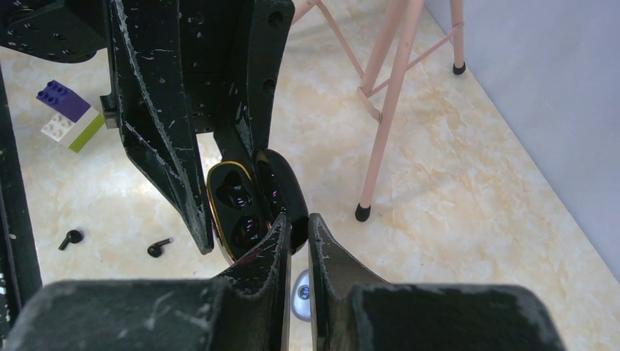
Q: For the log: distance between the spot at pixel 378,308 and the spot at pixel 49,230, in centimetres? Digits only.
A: 52.4
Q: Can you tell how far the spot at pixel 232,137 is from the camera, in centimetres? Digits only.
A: 17.9
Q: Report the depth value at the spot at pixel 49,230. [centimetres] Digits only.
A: 41.4
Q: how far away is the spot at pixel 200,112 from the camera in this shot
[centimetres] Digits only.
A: 18.8
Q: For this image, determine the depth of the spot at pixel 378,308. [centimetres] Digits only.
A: 3.2
